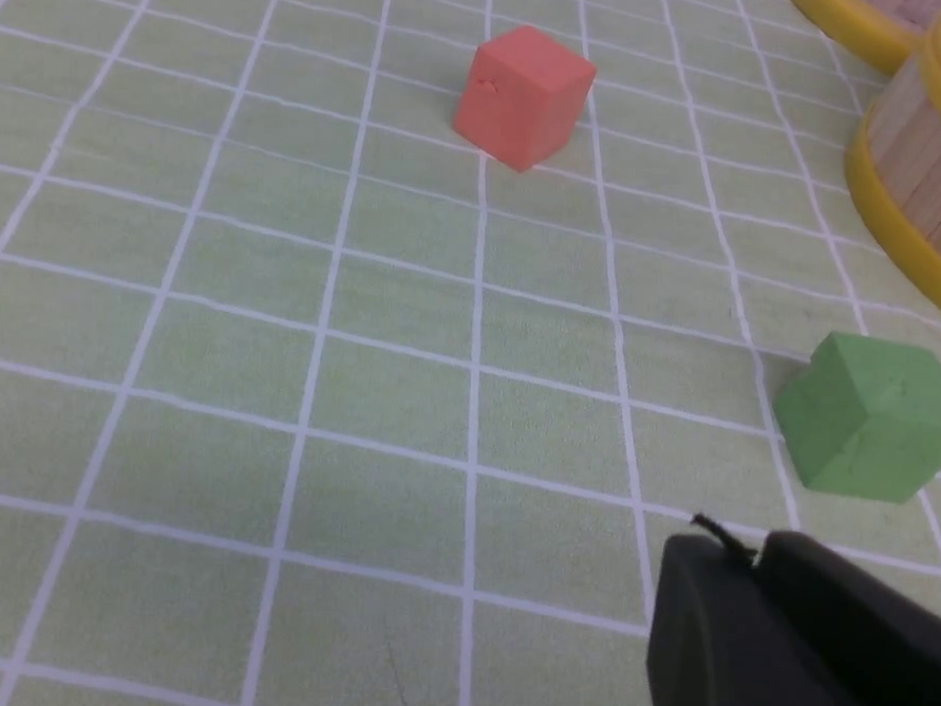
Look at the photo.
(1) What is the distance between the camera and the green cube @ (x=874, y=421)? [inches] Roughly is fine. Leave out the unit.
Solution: 11
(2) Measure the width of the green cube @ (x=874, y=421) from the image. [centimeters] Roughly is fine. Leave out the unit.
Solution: 6
